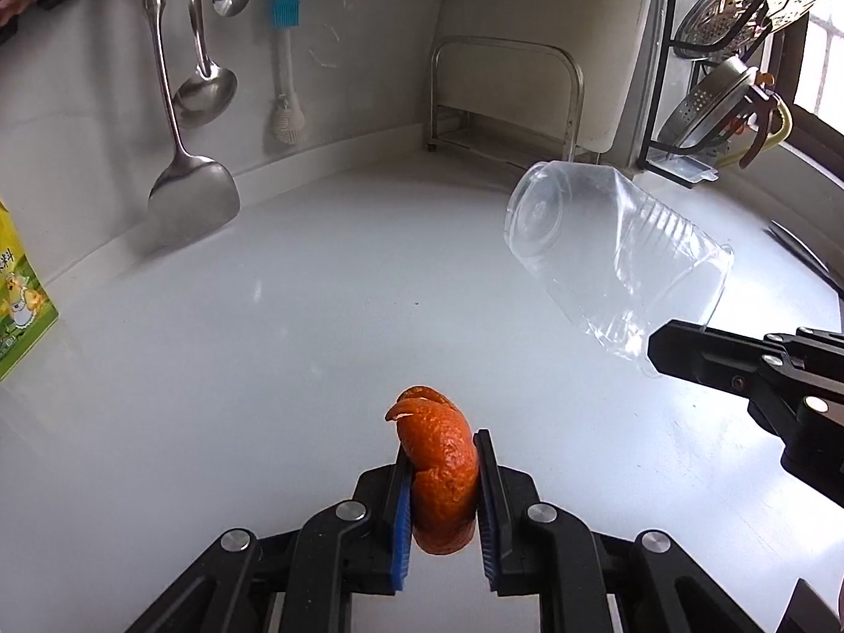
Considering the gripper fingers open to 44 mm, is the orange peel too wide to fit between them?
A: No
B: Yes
A
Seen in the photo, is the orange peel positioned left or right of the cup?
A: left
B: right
A
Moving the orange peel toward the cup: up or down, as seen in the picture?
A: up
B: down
A
